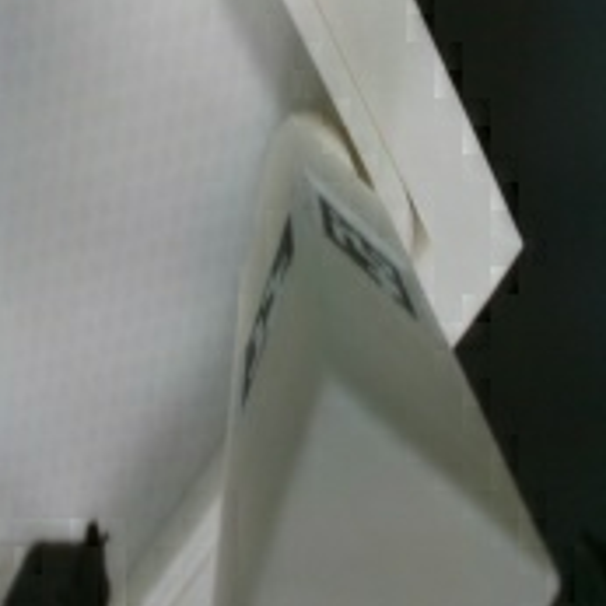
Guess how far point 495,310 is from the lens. 20.1 cm.
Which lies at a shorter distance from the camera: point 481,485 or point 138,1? Point 481,485.
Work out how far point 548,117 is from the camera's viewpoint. 18.9 cm.
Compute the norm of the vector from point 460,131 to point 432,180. 1.1 cm.
